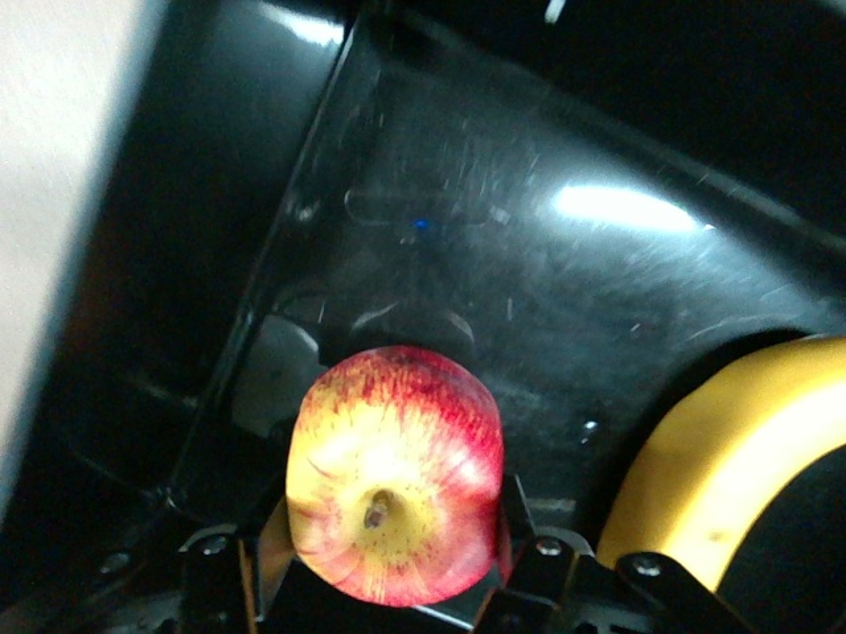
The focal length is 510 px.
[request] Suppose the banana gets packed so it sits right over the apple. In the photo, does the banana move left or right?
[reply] Left.
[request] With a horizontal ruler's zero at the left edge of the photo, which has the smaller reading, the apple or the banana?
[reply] The apple.
